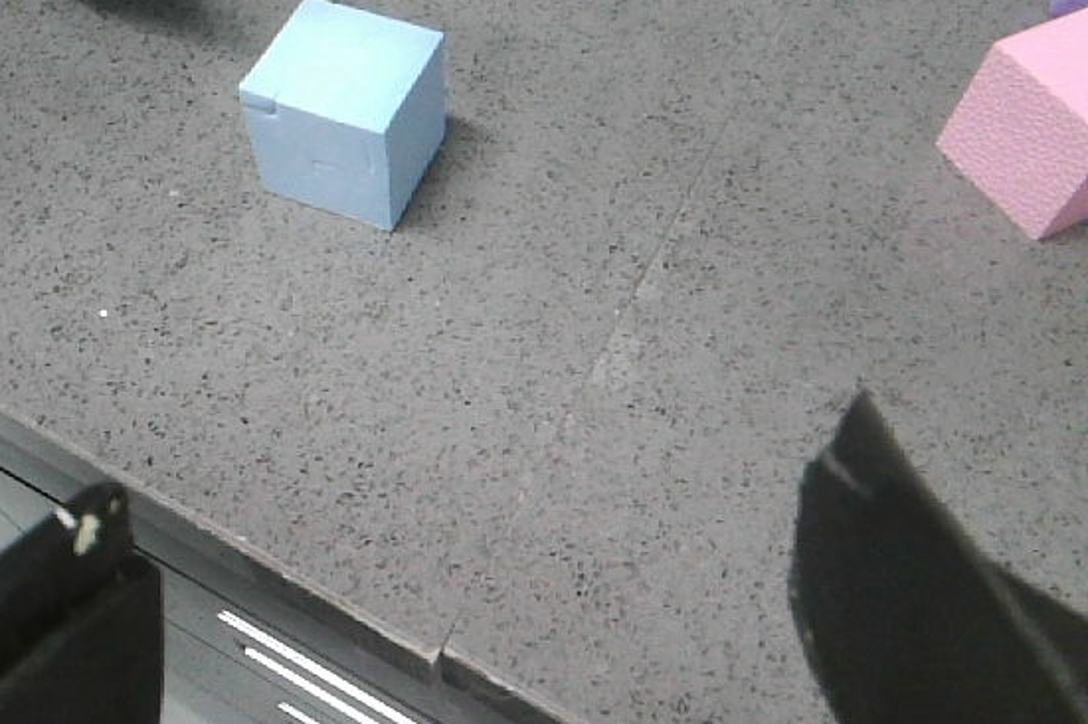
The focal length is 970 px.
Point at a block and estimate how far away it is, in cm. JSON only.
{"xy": [343, 99], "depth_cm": 36.4}
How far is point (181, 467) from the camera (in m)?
0.344
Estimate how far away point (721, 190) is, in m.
0.417
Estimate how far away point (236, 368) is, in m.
0.366
